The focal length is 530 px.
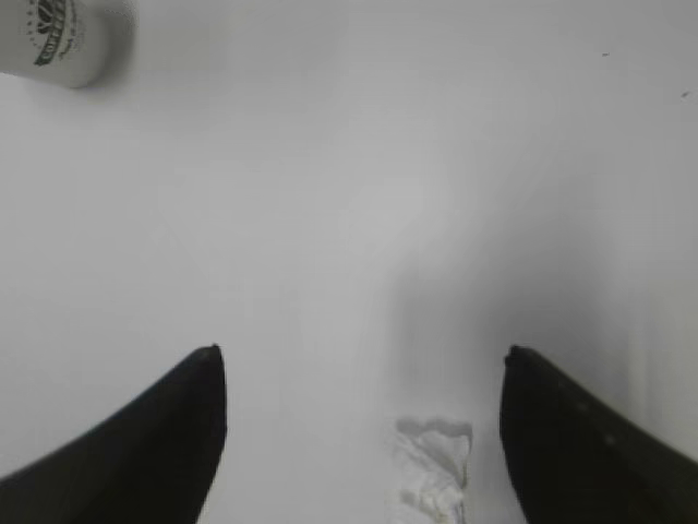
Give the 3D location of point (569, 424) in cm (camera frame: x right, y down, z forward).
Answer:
(3.5, 2.8, 8.6)

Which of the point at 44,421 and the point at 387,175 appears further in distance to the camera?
the point at 44,421

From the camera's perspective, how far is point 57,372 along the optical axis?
1.249ft

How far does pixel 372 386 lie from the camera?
0.33 meters

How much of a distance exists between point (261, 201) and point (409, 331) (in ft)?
0.42

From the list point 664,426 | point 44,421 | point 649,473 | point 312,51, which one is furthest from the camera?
point 44,421

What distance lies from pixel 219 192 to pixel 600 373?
25.8 centimetres

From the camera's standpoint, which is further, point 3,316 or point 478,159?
point 3,316

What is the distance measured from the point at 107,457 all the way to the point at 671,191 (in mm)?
312

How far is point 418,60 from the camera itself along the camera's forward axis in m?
0.33

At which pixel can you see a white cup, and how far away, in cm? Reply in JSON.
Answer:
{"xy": [60, 38], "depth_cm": 33.9}

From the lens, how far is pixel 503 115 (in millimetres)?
319

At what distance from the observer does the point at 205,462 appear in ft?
0.35

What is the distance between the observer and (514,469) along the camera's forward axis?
0.365ft

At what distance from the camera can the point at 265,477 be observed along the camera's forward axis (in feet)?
1.14

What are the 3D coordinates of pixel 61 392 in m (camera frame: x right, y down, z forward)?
(-0.204, 0.102, 0.379)

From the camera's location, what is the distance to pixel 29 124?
39.0 cm
